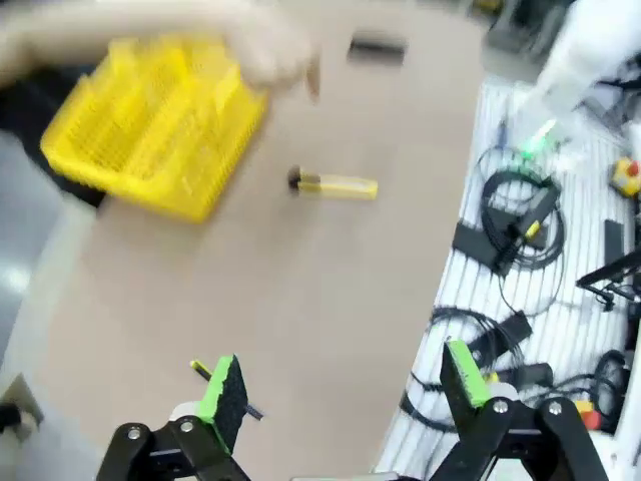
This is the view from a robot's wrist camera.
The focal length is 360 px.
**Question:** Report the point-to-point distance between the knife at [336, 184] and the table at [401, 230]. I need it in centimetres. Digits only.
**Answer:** 12.6

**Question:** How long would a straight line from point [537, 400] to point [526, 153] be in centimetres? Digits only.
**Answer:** 55.1

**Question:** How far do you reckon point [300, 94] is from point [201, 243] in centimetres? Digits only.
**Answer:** 33.5

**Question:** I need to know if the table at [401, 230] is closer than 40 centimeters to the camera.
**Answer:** no

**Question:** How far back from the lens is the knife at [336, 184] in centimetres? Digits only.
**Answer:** 57.3

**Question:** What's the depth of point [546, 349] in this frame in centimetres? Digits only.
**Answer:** 61.0

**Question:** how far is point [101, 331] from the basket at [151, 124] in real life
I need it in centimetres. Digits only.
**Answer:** 38.8

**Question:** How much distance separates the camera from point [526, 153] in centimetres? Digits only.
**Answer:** 74.7

